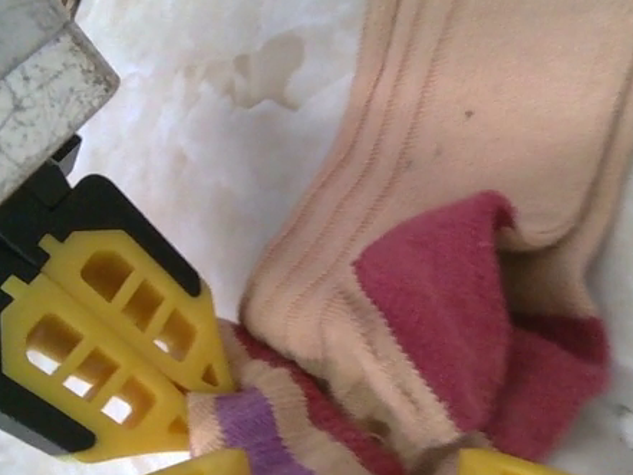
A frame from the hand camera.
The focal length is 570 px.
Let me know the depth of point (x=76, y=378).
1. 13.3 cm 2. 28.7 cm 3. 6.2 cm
1
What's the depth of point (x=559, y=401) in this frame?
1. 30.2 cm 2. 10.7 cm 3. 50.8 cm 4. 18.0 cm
2
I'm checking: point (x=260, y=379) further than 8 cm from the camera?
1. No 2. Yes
2
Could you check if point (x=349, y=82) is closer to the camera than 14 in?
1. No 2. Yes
2
